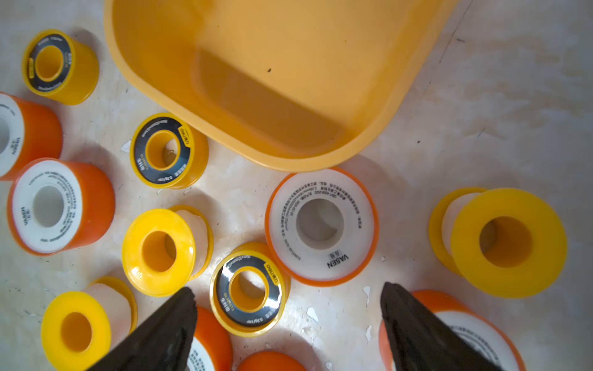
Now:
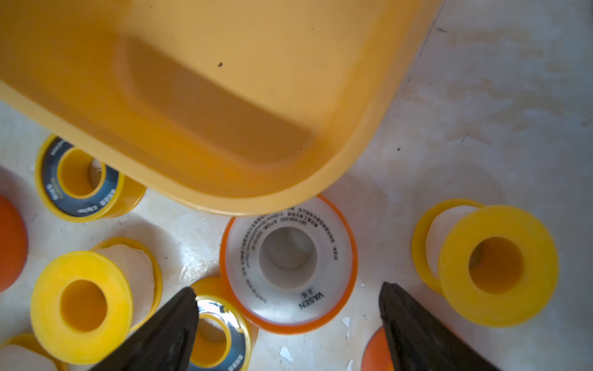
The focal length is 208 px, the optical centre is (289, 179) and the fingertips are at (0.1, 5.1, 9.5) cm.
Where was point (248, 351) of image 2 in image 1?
[283, 301]
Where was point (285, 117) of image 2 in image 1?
[320, 112]
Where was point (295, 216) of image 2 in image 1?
[327, 190]
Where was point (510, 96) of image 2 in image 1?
[525, 97]
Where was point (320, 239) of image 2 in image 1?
[347, 210]
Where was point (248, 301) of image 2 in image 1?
[285, 257]
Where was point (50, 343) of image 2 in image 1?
[133, 278]
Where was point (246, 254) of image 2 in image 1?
[285, 219]
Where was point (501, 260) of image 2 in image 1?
[513, 240]
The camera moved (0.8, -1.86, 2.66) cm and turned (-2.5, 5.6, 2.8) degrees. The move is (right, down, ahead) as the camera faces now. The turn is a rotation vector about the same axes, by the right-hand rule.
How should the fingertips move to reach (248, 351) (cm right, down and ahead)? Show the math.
Match in image 1: (283, 301)
Lens distortion: small
Without the rotation = (283, 301) rotated by (2.5, -5.6, -2.8) degrees = (269, 290)
Shift in y = 290 − 351 = -61 px
Pixels from centre = 290 − 179 = 111 px
Depth = (focal length × move down − pixels from centre × move ahead) ÷ shift = (208 × (-1.86) − 111 × 2.66) ÷ (-61) = (-386.88 − 295.26) ÷ (-61) = -682.14 ÷ (-61) = 11.2 cm
Right of the camera ≈ -2.2 cm
Down from the camera ≈ 8.7 cm
Offset = (right, down, depth) − fingertips = (-2.2, 8.7, 11.2) − (0.1, 5.1, 9.5) = (-2.3, 3.6, 1.7) cm
If I closed now, would that point be between the fingertips? no
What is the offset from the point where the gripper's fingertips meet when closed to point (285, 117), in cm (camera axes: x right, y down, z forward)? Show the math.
Match in image 1: (320, 112)
Lens distortion: small, but non-square pixels can throw off triangulation
Depth by eye ≈ 13.4 cm
Right of the camera ≈ -0.3 cm
Down from the camera ≈ -3.8 cm
Offset = (right, down, depth) − fingertips = (-0.3, -3.8, 13.4) − (0.1, 5.1, 9.5) = (-0.4, -8.9, 3.9) cm
If I closed now, would that point be between the fingertips? no
